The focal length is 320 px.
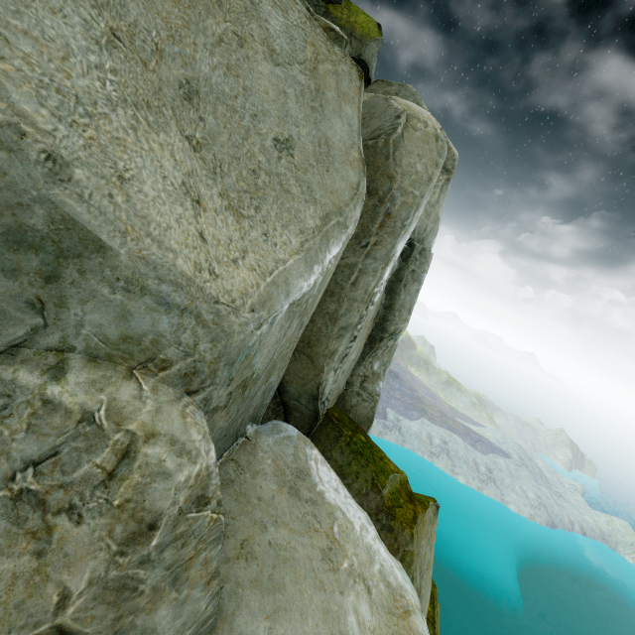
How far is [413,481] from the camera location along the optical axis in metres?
41.8

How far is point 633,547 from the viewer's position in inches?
1822

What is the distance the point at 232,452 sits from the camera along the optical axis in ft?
10.3

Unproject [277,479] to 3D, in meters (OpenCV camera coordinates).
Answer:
(-0.40, 1.62, 3.17)

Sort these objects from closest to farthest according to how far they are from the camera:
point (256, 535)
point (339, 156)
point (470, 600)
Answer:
point (256, 535) → point (339, 156) → point (470, 600)

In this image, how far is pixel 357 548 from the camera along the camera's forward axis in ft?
9.87

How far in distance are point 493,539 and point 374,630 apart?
4753 cm

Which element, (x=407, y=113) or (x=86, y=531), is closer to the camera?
(x=86, y=531)

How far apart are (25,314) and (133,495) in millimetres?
928

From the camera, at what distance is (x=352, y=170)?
3.61 metres

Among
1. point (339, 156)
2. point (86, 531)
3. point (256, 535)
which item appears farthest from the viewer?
point (339, 156)

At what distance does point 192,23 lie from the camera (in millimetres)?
2182

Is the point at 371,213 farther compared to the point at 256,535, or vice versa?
the point at 371,213

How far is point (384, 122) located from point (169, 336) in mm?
5456

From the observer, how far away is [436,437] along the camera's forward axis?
4884cm

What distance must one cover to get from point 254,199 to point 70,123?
4.16ft

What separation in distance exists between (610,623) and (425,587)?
62.1 metres

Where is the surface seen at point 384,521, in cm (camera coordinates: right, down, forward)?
(129, 394, 613)

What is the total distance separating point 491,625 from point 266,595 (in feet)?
150

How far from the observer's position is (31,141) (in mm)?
1225

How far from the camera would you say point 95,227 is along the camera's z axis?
1.40 m

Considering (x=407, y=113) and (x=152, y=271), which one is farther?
(x=407, y=113)

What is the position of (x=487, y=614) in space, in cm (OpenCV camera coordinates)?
(1743, 3045, 3253)
